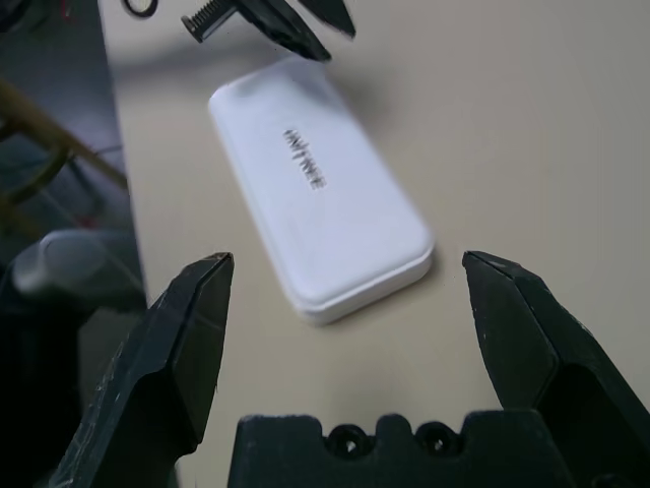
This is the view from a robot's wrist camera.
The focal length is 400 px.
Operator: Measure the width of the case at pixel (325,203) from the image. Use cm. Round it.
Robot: about 9 centimetres
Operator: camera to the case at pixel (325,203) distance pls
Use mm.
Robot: about 260 millimetres
